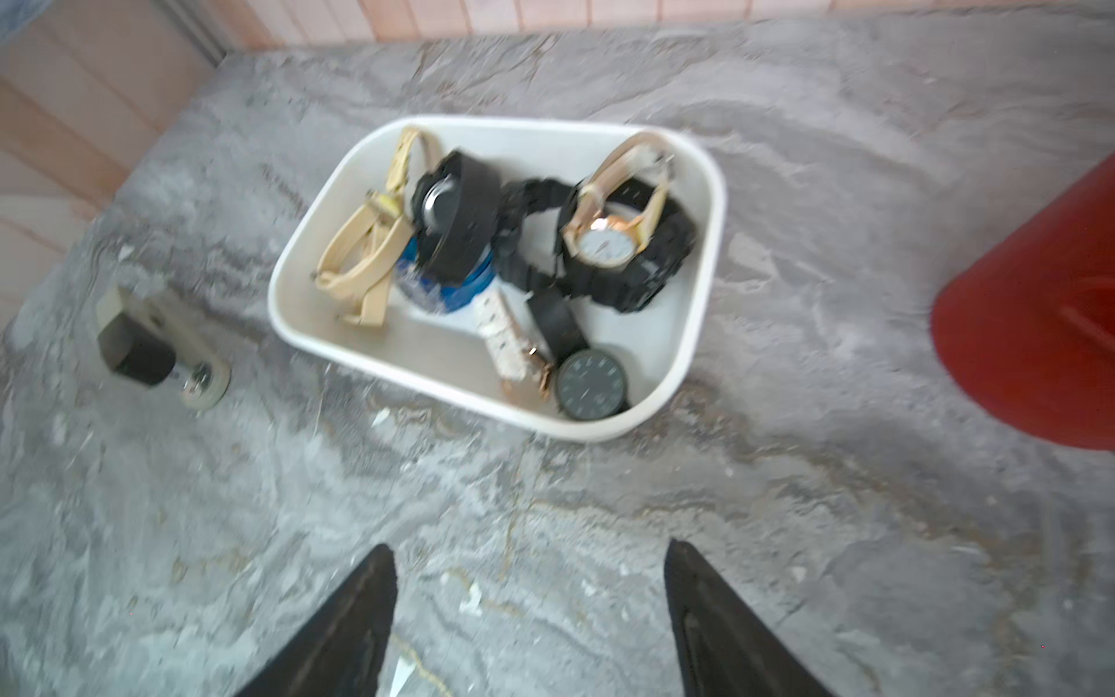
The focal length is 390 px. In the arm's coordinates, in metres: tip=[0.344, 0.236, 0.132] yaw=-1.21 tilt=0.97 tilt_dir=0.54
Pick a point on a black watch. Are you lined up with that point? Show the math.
Black watch: pixel (466, 182)
Spot straight below the gripper: (596, 564)
Gap right in the image ≈ -0.048 m
Gap up in the image ≈ 0.168 m
Image right, in the arm's axes = (cos(yaw), sin(yaw)) = (cos(-1.21), sin(-1.21)) = (0.353, -0.936)
Image up, in the arm's axes = (-sin(yaw), cos(yaw)) = (0.936, 0.353)
Move = gap right × image right + gap up × image up = -0.048 × (0.353, -0.936) + 0.168 × (0.936, 0.353) = (0.140, 0.104) m
Goal = tip + move = (0.344, 0.236) + (0.140, 0.104) = (0.484, 0.340) m
Distance to move = √(0.140² + 0.104²) = 0.174 m
Lined up (within 0.02 m)? 0.174 ≥ 0.02, so no
